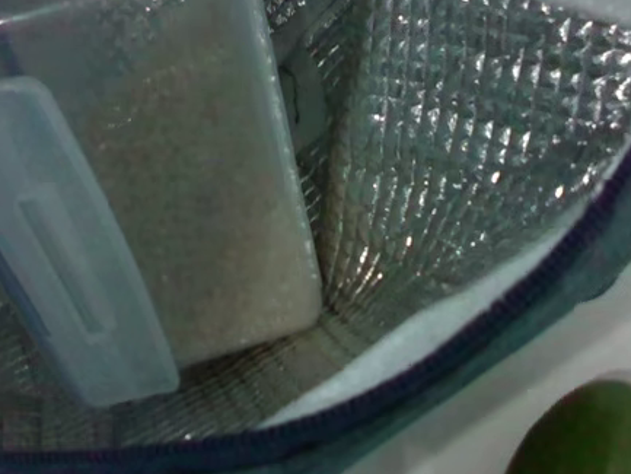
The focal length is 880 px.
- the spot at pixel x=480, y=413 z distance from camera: 0.232 meters
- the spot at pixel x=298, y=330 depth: 0.215 meters
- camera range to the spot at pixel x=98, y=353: 0.198 meters
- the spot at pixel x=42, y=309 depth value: 0.185 meters
